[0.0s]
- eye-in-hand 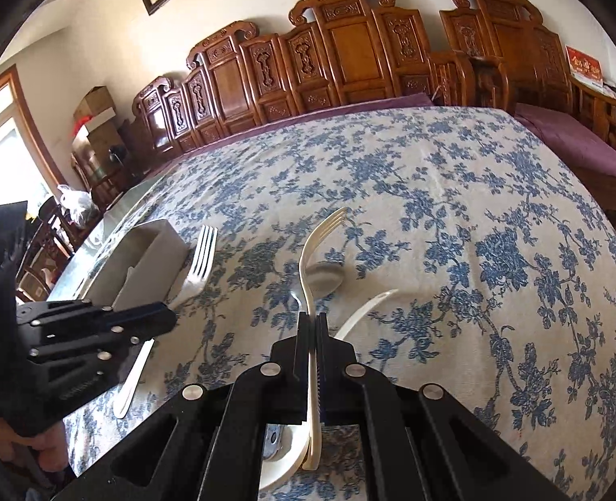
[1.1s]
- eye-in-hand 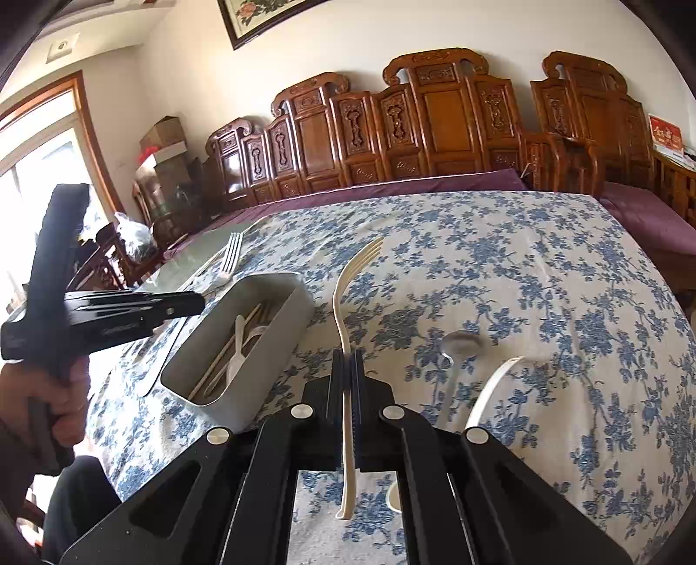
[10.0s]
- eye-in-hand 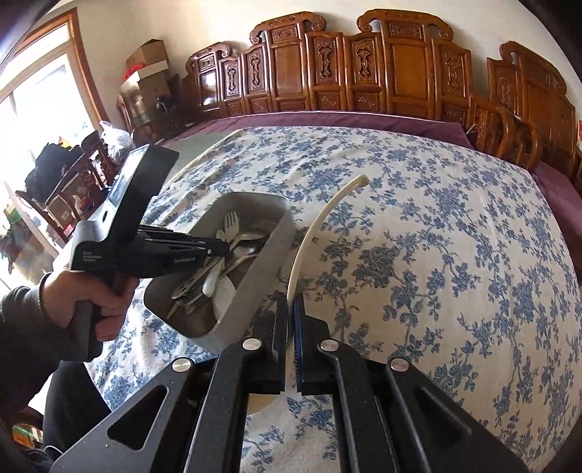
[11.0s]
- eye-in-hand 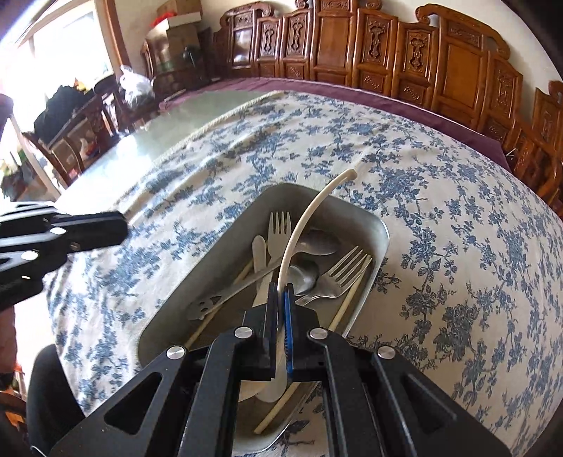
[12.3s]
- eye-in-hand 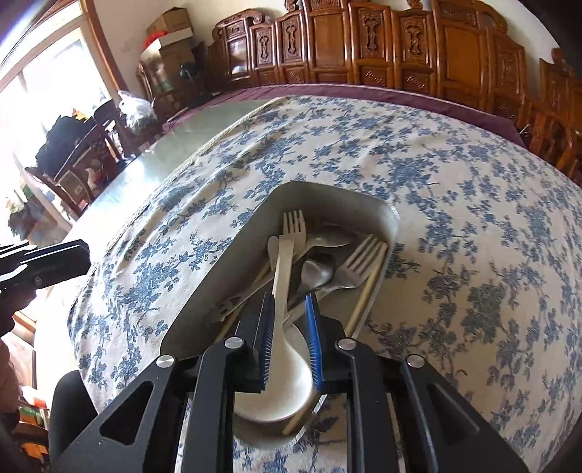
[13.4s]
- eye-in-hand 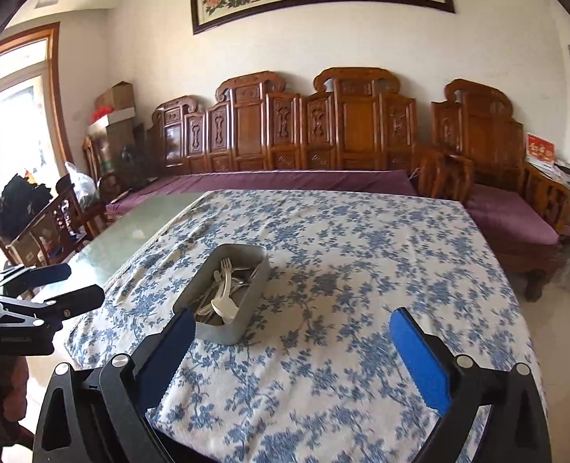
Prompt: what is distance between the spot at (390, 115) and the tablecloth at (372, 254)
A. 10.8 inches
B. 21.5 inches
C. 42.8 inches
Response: C

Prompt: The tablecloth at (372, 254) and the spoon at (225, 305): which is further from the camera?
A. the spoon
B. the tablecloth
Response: B

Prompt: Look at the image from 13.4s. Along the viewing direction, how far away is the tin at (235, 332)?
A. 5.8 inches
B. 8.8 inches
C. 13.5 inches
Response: C

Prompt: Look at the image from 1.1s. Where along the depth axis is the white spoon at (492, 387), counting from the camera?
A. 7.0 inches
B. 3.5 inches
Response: A

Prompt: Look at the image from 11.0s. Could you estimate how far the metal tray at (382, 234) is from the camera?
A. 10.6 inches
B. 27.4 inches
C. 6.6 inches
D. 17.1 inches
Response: C

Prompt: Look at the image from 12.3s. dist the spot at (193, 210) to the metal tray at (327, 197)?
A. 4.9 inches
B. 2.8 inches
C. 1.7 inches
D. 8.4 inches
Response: D

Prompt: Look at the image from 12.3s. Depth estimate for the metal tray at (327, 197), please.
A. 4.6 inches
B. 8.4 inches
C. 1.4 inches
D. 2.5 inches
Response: B

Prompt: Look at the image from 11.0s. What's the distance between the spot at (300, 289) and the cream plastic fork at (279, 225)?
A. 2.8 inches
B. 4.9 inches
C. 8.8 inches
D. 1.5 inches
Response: A

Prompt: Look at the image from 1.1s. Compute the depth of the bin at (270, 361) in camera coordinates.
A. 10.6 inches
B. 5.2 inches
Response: A

